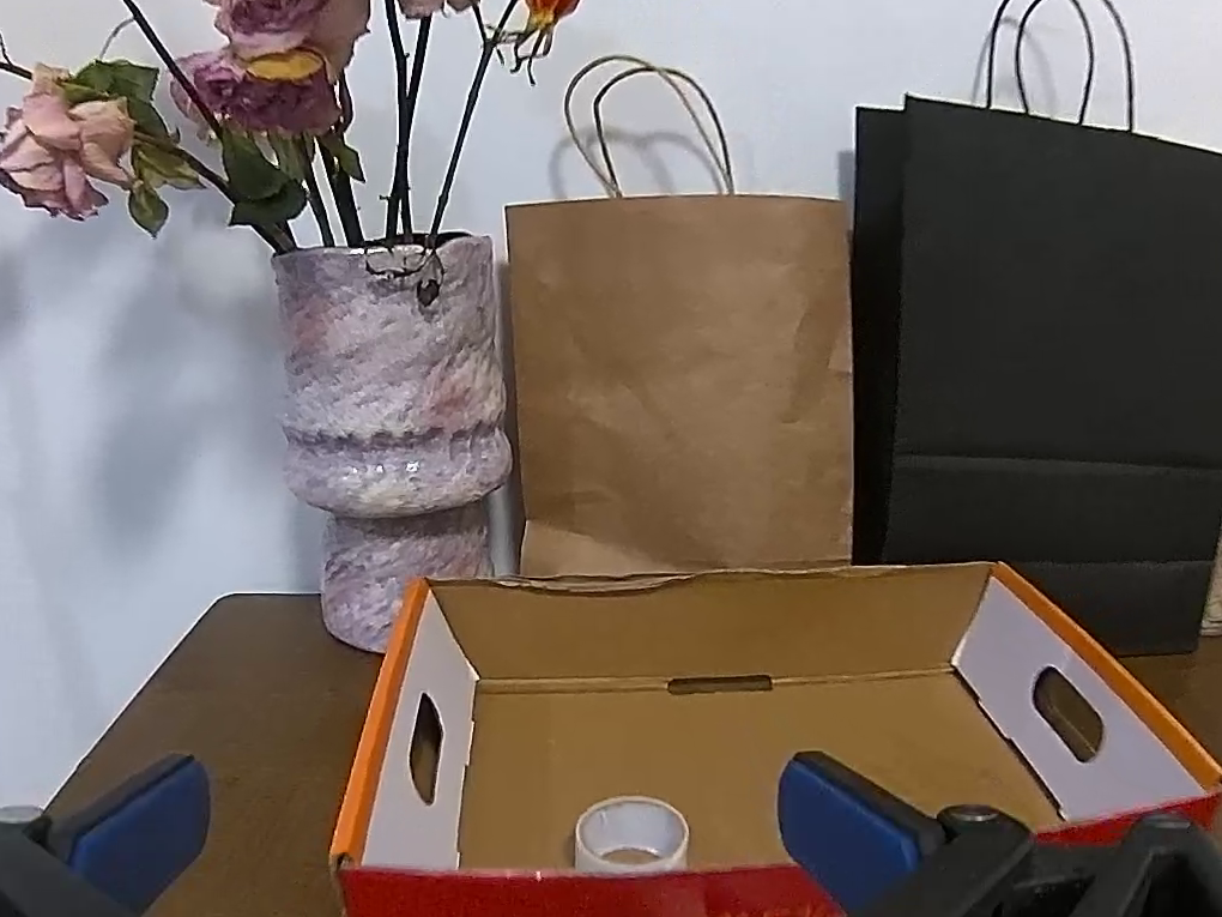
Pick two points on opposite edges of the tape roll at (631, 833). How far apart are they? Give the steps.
Physical size ≈ 4.6 cm
Opposite edges: (574, 836), (689, 836)
Size in the image = 689 - 574 = 115 px
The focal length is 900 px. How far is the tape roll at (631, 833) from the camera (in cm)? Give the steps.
Depth = focal length * physical size / size in the image = 900 * 4.6 / 115 = 36.0 cm
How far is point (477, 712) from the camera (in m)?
0.460
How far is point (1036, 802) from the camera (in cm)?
35.5
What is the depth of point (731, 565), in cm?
51.9
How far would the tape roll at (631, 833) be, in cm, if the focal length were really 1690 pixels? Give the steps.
Depth = focal length * physical size / size in the image = 1690 * 4.6 / 115 = 67.6 cm
